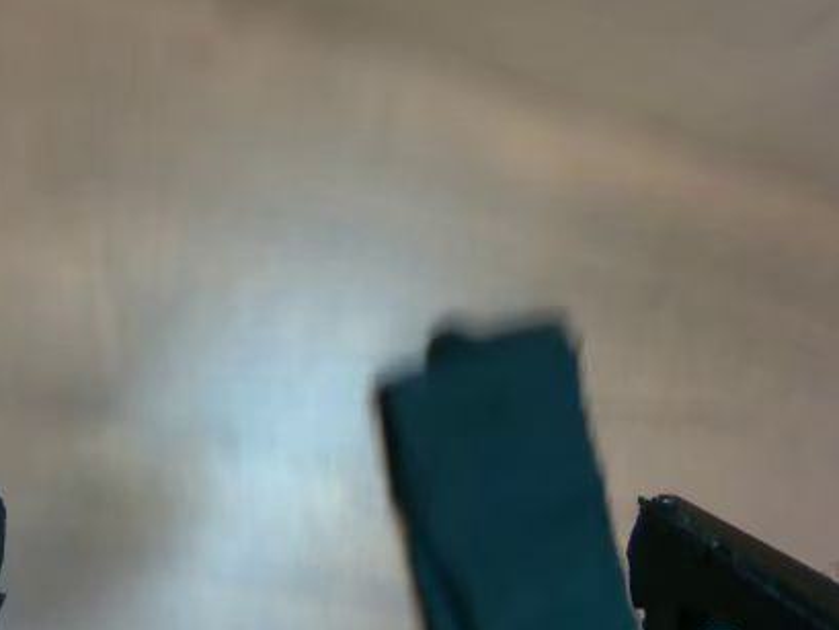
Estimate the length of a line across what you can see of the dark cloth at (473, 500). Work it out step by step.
Real span ≈ 15.6 cm
Opposite edges: (402, 516), (598, 473)
Apparent span = √((598 − 402)² + (516 − 473)²) = 201 px
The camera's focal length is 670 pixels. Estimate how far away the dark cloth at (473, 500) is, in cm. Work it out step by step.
Distance from the camera = focal length × real span / apparent span = 670 × 15.6 / 201 = 52.0 cm
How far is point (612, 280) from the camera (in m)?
0.596
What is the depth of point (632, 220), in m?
0.616
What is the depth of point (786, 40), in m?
0.515
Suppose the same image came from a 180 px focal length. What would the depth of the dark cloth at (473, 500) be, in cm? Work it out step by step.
Distance from the camera = focal length × real span / apparent span = 180 × 15.6 / 201 = 14.0 cm
